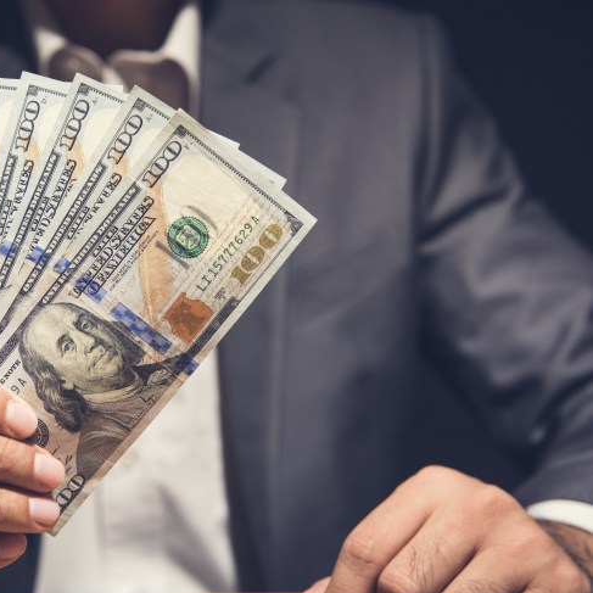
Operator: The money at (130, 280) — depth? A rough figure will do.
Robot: 0.50m
